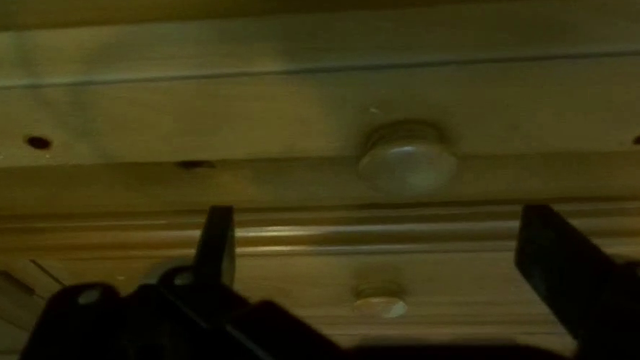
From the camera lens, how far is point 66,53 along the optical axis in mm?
193

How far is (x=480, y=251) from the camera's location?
1.107ft

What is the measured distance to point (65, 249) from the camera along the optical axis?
327 mm

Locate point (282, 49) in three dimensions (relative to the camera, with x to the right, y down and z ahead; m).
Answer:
(-0.014, -0.049, 0.195)

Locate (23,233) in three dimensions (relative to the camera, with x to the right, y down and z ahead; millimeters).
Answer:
(-185, 33, 320)

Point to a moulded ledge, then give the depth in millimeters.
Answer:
[320,235], 317 millimeters

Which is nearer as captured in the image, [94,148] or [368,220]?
[94,148]

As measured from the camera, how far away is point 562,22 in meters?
0.187

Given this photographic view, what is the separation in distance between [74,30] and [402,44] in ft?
0.393

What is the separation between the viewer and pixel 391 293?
40.6 cm

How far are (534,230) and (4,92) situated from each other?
0.674ft

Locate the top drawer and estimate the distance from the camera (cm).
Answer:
(219, 116), 22.5 cm

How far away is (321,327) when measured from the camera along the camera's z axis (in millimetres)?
487

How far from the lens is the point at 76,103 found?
0.712 feet

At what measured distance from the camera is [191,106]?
0.719 ft

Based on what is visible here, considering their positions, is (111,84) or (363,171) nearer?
(111,84)

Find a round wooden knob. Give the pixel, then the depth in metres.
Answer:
(407,162), 0.234 metres

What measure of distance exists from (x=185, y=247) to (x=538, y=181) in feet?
0.669

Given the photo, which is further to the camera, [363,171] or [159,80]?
[363,171]

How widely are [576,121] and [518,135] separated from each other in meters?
0.023
